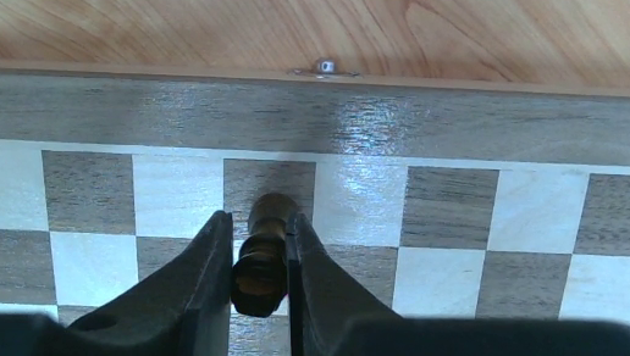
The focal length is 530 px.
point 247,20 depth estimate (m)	0.18
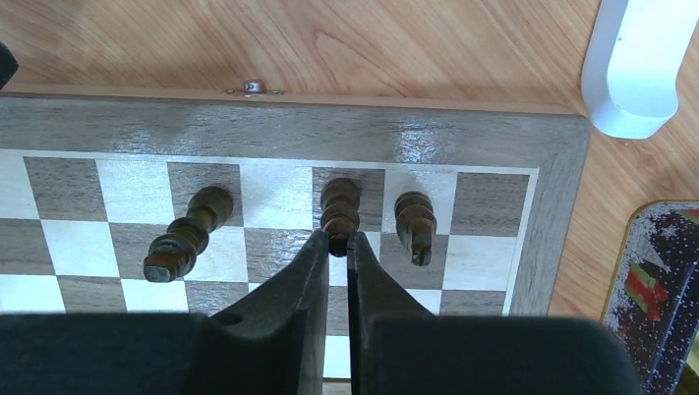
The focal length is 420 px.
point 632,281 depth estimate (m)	0.21
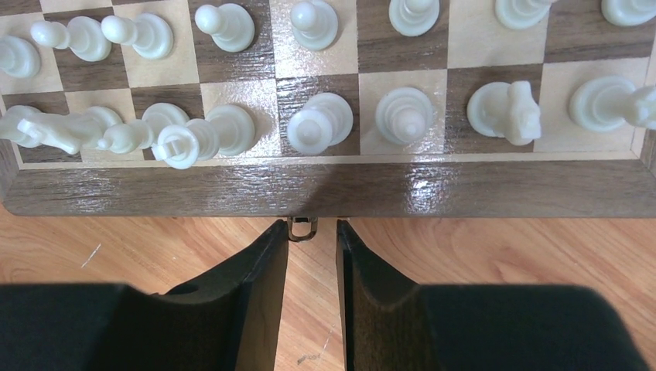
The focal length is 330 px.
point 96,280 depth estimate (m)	0.19
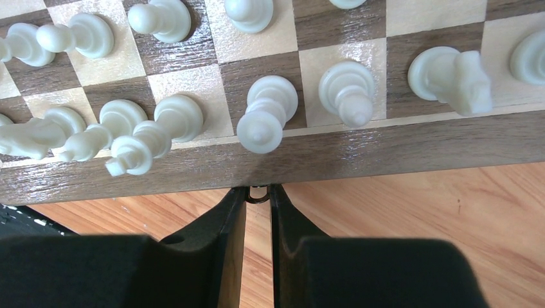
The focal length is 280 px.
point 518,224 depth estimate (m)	0.15
